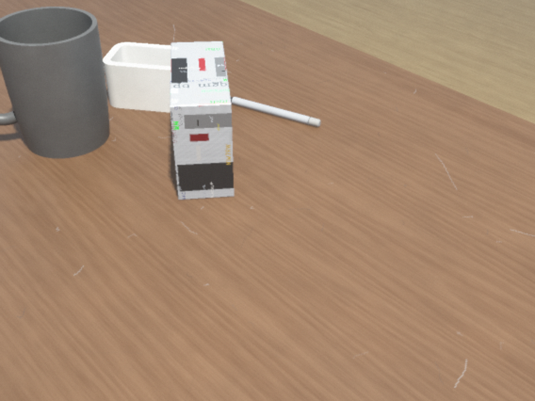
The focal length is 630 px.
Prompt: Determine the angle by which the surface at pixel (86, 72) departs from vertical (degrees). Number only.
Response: 1

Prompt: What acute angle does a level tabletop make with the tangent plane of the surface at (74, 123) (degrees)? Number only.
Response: 87

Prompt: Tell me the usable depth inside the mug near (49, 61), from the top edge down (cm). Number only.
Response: 9.7

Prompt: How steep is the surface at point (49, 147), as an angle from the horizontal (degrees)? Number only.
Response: 85

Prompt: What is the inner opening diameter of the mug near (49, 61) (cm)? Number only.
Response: 6.9

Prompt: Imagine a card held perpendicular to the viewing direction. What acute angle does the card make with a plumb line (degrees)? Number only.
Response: 38

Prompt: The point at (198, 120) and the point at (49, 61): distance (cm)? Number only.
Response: 12.3

